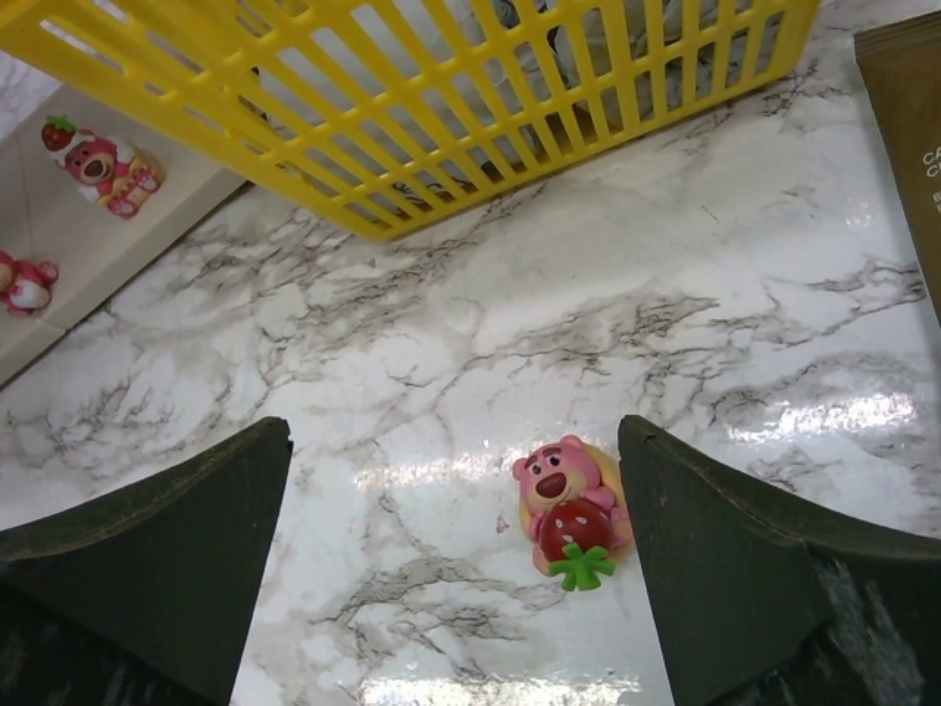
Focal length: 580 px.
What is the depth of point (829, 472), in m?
0.245
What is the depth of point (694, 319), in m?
0.284
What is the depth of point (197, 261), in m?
0.441
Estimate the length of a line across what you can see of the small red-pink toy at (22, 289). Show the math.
Real size ≈ 4.5 cm
Endpoints: (17, 315), (29, 262)
Size in the image = √((29 - 17)² + (315 - 262)²) = 54 px
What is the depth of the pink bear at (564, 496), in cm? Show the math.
Real size ≈ 3.8 cm
Endpoints: (524, 505), (608, 487)
Size in the image = √((608 - 524)² + (505 - 487)²) = 86 px
Distance from the camera = focal length · real size / size in the image = 580 · 3.8 / 86 = 25.6 cm
